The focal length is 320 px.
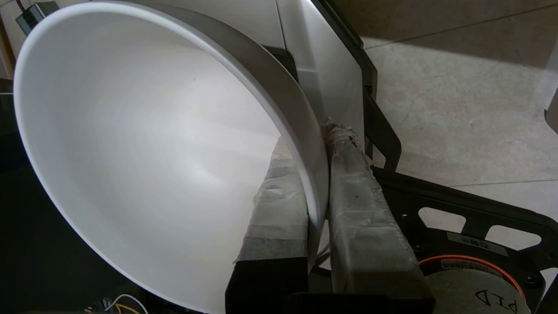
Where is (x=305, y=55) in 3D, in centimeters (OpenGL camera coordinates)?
(3.5, 13.1, -40.6)

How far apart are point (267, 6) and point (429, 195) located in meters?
0.296

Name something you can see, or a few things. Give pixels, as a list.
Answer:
- dish (144, 151)

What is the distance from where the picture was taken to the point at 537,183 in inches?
23.89

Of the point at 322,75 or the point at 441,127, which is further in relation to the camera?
the point at 441,127

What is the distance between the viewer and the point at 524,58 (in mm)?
519

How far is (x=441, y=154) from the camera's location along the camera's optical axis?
0.645m

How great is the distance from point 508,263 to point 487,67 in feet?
1.468

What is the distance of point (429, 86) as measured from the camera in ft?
1.946

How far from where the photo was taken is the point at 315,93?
0.425 meters

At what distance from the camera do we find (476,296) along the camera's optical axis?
0.198m

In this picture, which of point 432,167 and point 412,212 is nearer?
point 412,212

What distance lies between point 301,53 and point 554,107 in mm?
428

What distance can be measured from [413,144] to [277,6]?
16.67 inches

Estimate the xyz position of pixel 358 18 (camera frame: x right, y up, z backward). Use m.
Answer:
(0.149, 0.259, -0.582)

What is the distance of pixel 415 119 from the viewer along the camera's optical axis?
631 mm

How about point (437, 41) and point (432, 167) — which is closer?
point (437, 41)

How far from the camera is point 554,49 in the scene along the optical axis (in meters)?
0.498
